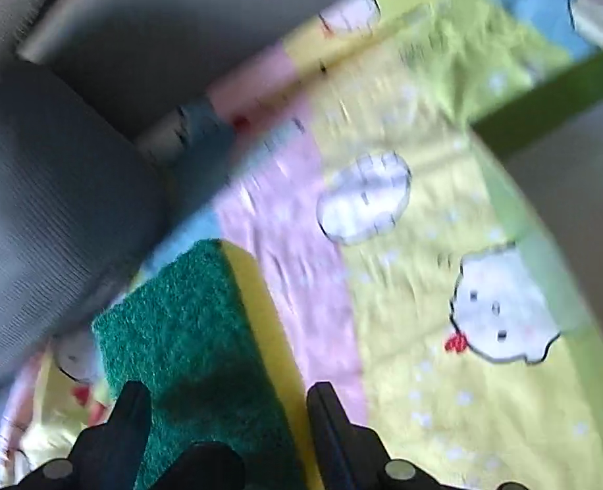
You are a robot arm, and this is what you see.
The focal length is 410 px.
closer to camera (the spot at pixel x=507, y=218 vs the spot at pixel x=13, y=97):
the spot at pixel x=507, y=218
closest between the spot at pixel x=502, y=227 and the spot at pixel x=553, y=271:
the spot at pixel x=553, y=271
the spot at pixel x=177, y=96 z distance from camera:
19.9 inches
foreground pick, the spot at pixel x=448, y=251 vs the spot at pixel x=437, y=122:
the spot at pixel x=448, y=251
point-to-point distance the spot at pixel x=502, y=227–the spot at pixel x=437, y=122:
4.5 inches
